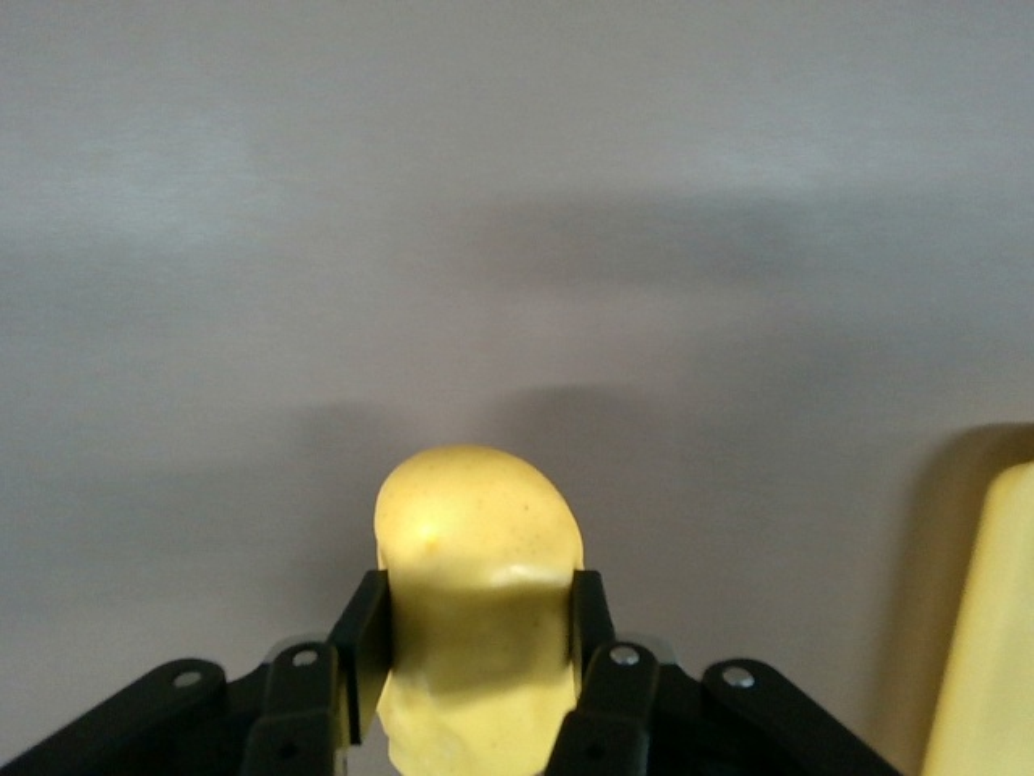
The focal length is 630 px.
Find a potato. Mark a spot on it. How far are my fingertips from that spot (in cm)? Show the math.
Where the fingertips would meet: pixel (482, 631), depth ~ 16.4 cm
Potato: pixel (479, 540), depth ~ 13.6 cm
Forward = object depth - fingertip depth = 13.6 - 16.4 = -2.8 cm
Right of the fingertips ~ 0.1 cm
Down from the fingertips ~ -3.1 cm
Distance = sqrt(forward**2 + right**2 + down**2) = sqrt((-2.8)**2 + 0.1**2 + (-3.1)**2) = 4.2 cm
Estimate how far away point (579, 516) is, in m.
0.24
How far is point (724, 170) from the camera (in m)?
0.21
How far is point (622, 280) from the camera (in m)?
0.22
